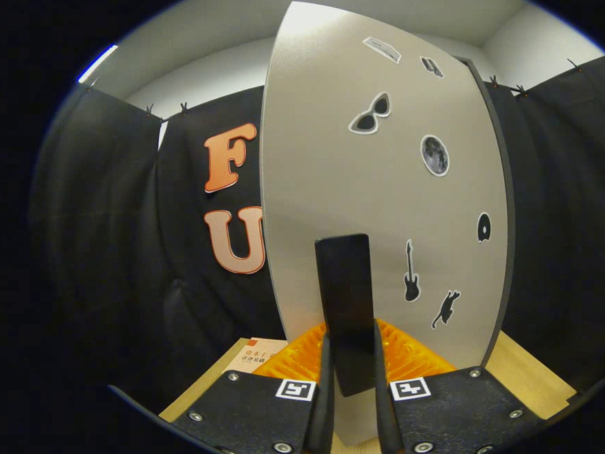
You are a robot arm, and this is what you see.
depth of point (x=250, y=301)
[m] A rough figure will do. I'd say 0.88 m.
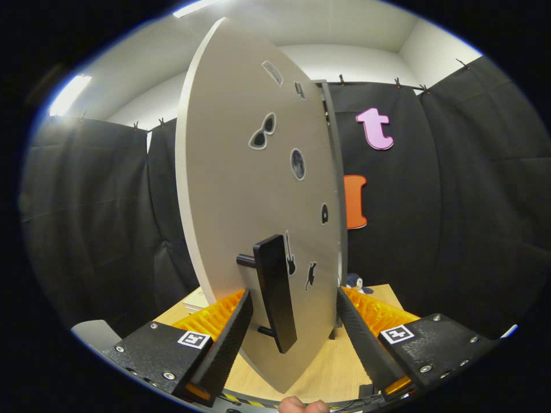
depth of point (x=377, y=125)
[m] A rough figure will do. I'd say 0.73 m.
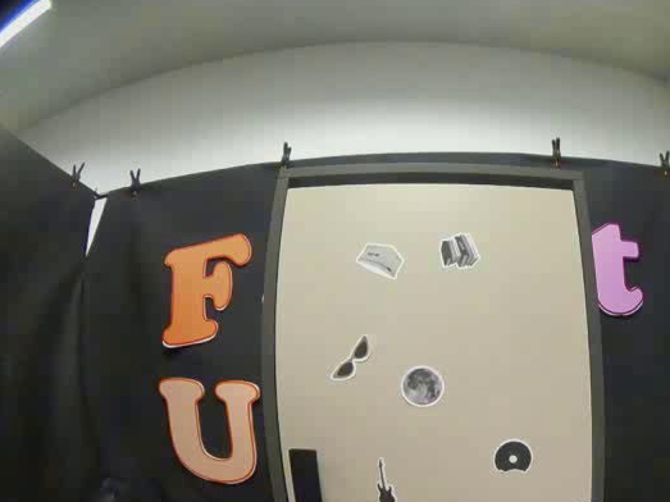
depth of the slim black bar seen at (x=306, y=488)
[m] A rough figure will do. I'd say 0.36 m.
